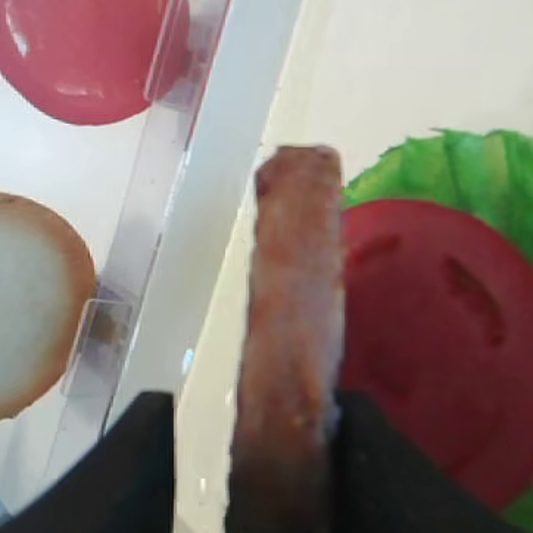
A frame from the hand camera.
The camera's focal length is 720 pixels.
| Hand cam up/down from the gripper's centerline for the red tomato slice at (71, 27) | up |
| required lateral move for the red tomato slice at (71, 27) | left |
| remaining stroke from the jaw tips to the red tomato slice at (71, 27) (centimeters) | 16.5 |
